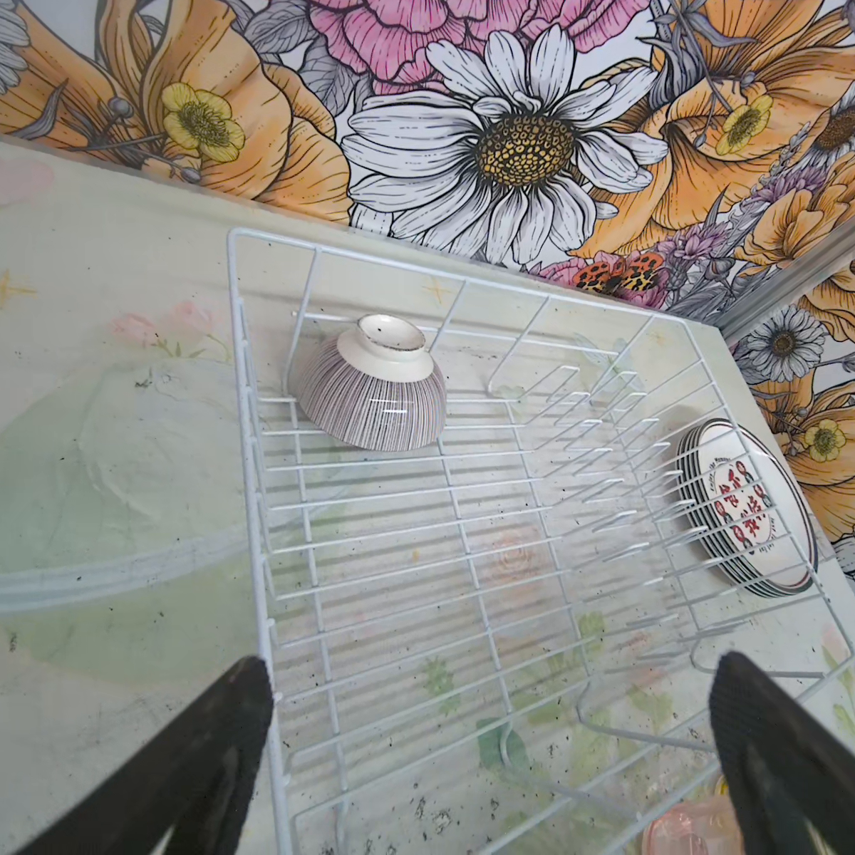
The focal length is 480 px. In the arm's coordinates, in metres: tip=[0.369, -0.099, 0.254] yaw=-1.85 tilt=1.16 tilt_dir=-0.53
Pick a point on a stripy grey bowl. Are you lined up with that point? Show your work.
Stripy grey bowl: at (362, 399)
Spot straight below the gripper: (270, 755)
Gap right in the picture ~ 0.000 m
Gap up in the picture ~ 0.180 m
Picture right, in the arm's axes = (cos(yaw), sin(yaw)) = (cos(-1.85), sin(-1.85)) = (-0.276, -0.961)
Picture up, in the arm's axes = (-sin(yaw), cos(yaw)) = (0.961, -0.276)
Move = gap right * picture right + gap up * picture up = 0.000 * (-0.276, -0.961) + 0.180 * (0.961, -0.276) = (0.173, -0.050) m
Goal = tip + move = (0.369, -0.099) + (0.173, -0.050) = (0.542, -0.149) m
Length of the move = sqrt(0.173**2 + (-0.050)**2) = 0.180 m
Lined up (within 0.02 m)? 0.180 >= 0.02, so no
